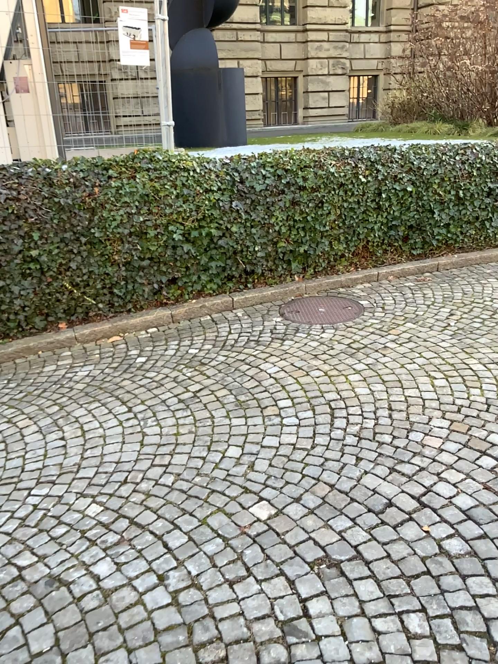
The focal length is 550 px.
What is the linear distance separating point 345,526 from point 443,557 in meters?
0.41

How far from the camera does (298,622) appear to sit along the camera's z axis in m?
1.93

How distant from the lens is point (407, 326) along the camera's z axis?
14.5 ft

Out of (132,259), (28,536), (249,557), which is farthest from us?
(132,259)

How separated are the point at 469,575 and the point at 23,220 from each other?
13.2 feet

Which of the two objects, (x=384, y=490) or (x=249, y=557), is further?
(x=384, y=490)

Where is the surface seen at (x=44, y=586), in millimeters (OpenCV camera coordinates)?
(-809, 1038, 2186)

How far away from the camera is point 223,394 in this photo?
360 cm

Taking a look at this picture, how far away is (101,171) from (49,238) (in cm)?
74

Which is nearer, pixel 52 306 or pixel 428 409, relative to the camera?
pixel 428 409

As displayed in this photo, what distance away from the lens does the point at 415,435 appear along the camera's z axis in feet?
9.75

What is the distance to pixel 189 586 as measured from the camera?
6.95 feet

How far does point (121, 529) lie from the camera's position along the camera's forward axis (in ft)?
8.07

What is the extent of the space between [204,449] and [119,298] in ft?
7.48

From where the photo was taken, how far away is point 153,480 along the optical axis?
9.18 feet

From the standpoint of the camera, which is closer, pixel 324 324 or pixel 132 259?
pixel 324 324

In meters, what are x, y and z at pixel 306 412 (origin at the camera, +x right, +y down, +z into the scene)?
(0.35, 0.53, 3.30)

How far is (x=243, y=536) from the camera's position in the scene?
7.75ft

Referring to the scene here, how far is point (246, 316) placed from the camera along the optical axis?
15.9 feet

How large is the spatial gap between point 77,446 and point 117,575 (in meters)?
1.09

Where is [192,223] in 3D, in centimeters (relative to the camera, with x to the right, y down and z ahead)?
(-50, -92, 497)

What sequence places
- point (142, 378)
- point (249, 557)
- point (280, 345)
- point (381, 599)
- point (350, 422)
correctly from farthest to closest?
point (280, 345)
point (142, 378)
point (350, 422)
point (249, 557)
point (381, 599)

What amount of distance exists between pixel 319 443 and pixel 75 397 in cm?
174
